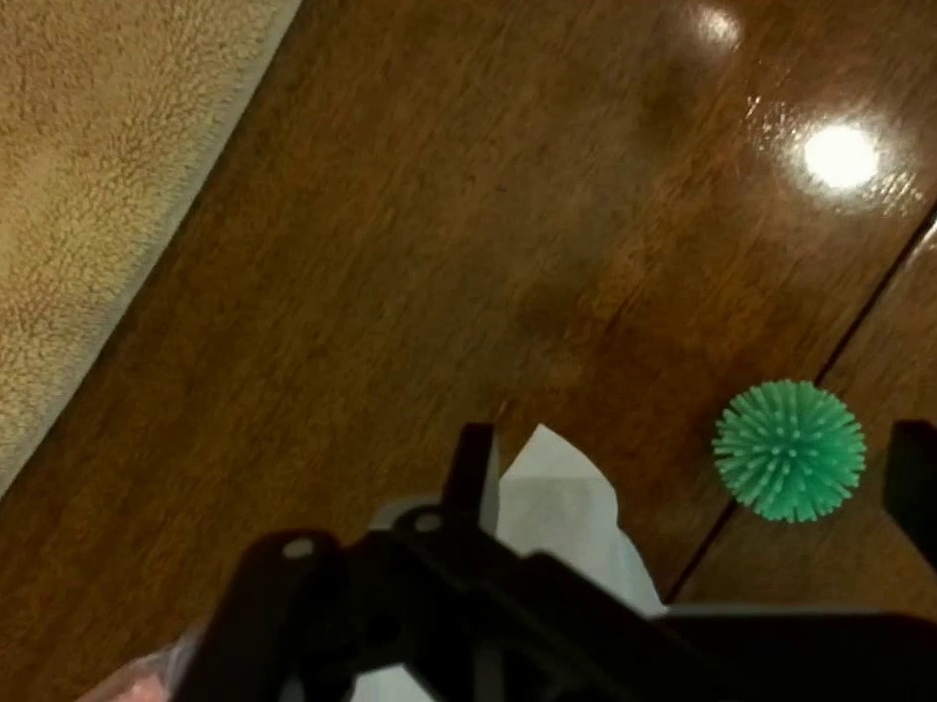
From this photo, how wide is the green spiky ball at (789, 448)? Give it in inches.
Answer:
Looks like 1.5 in.
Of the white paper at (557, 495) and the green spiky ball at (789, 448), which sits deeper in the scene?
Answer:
My answer is the white paper.
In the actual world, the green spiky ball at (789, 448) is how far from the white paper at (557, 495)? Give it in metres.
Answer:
Somewhere around 0.071 m.
